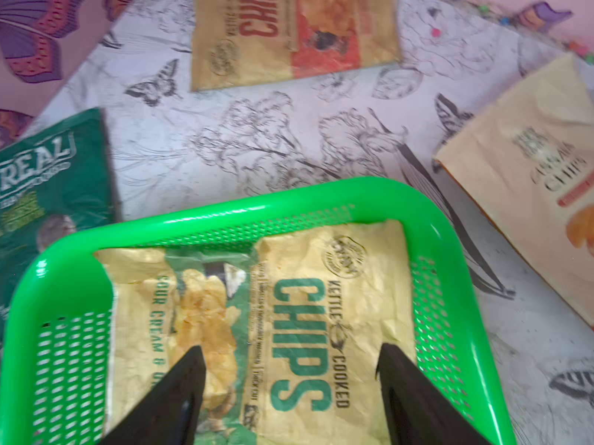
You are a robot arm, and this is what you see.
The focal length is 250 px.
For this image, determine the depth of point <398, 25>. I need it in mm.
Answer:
336 mm
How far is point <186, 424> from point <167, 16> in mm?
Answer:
504 mm
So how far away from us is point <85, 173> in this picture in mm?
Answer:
325 mm
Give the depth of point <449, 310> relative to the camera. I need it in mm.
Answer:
188 mm
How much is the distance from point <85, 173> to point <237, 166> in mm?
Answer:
202 mm
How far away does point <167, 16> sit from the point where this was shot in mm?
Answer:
386 mm
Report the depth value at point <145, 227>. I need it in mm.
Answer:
215 mm
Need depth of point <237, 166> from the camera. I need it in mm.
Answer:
324 mm
